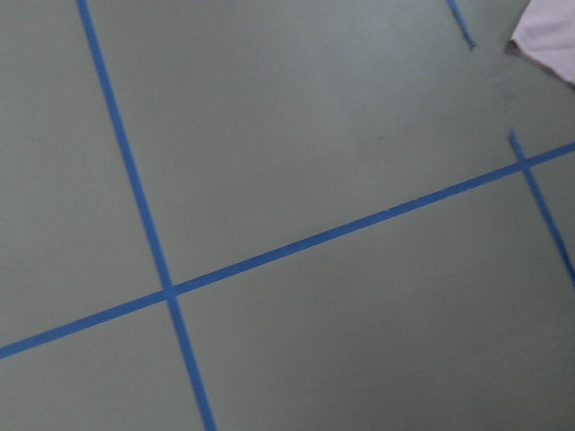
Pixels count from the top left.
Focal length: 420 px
I want to know how far the spot at pixel column 317, row 110 is from the camera.
A: 0.304 m B: 0.454 m

B

Please estimate how far the spot at pixel column 405, row 84 lies from the spot at pixel column 317, row 110.
A: 0.219 m B: 0.052 m C: 0.106 m

C

Need depth of the spot at pixel column 167, row 195 from the camera.
A: 0.424 m B: 0.252 m C: 0.713 m

A

For this image, is the camera closer to the spot at pixel column 402, row 347 or not, when compared with the spot at pixel column 446, row 20?
A: Yes B: No

A

From the spot at pixel column 446, row 20, how far is the spot at pixel column 460, row 178?
A: 0.106 m B: 0.191 m C: 0.058 m

B

Looking at this photo, what's the depth of the spot at pixel column 405, row 84?
A: 0.469 m B: 0.812 m

A

How far from the camera would you say the spot at pixel column 325, row 253 is?
A: 0.428 m B: 1.172 m C: 0.709 m

A

How far does the spot at pixel column 460, row 178 lie from the point of view of this shot?
A: 0.234 m B: 0.456 m

B

